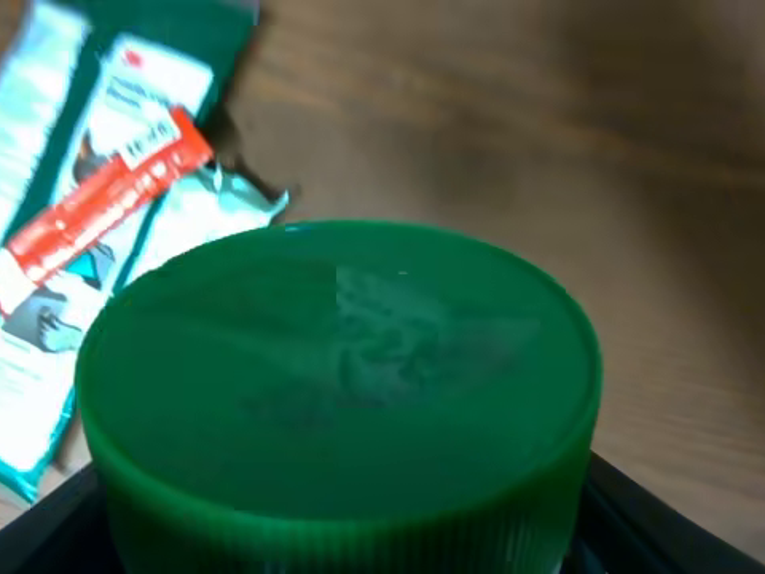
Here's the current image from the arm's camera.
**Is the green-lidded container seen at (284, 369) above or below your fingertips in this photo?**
The green-lidded container seen at (284, 369) appears above the fingertips in the photo.

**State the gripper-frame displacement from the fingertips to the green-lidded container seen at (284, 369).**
Shift 0.006 meters to the left, 0.033 meters up and 0.015 meters back.

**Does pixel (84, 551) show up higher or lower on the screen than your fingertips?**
In the picture, pixel (84, 551) appears lower than the fingertips.

